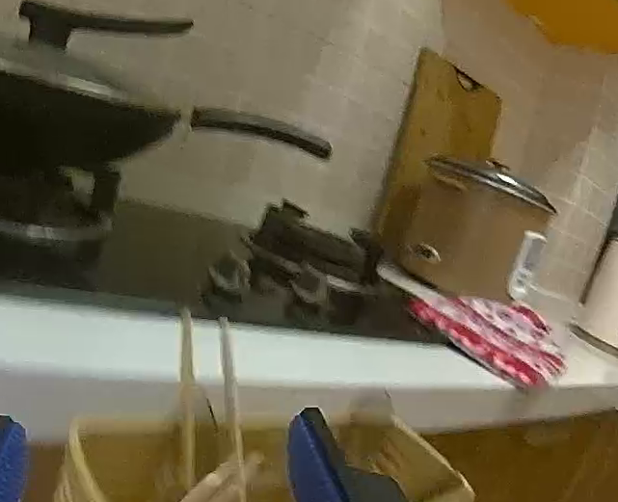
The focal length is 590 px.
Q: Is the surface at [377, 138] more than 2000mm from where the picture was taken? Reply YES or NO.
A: NO
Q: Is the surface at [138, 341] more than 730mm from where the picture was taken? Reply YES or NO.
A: NO
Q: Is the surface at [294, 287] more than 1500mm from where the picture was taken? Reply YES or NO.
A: NO
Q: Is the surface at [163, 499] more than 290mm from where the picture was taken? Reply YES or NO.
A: NO
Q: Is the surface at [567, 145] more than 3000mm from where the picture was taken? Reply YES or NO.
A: NO
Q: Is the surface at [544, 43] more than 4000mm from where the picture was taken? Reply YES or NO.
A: NO
